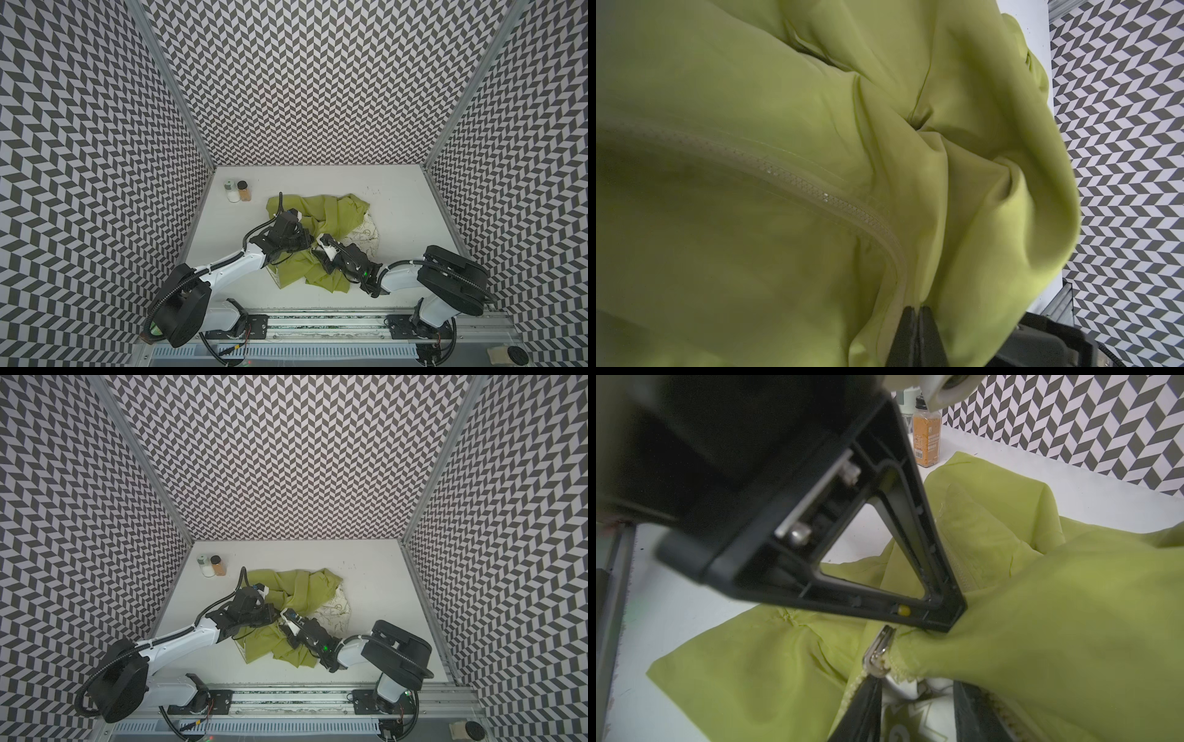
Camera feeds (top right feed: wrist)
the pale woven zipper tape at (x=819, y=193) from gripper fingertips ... 8 cm
